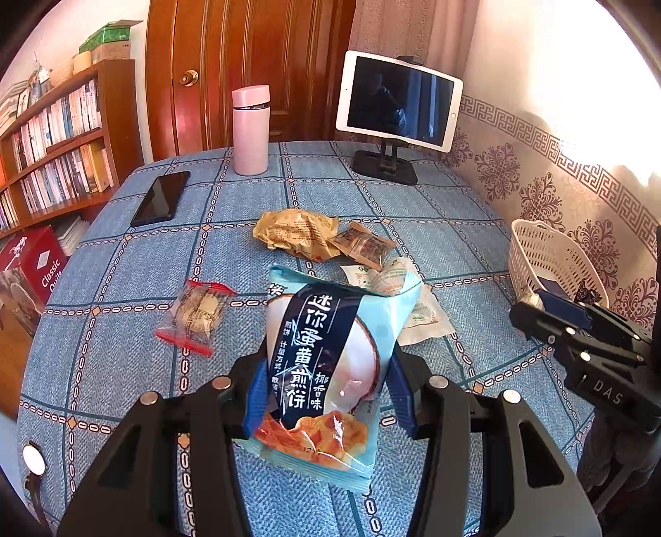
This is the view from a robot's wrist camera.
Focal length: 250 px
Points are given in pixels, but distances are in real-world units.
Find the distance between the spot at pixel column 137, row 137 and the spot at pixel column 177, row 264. 922 mm
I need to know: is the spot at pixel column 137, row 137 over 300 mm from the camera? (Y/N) Y
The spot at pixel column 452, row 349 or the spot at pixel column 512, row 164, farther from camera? The spot at pixel column 512, row 164
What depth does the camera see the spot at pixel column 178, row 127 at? 783 mm
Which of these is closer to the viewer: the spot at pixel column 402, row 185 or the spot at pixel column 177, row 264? The spot at pixel column 177, row 264
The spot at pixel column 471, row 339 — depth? 226 mm
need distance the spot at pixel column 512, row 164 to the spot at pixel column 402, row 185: 271 mm
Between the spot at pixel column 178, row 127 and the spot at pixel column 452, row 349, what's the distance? 1134 mm
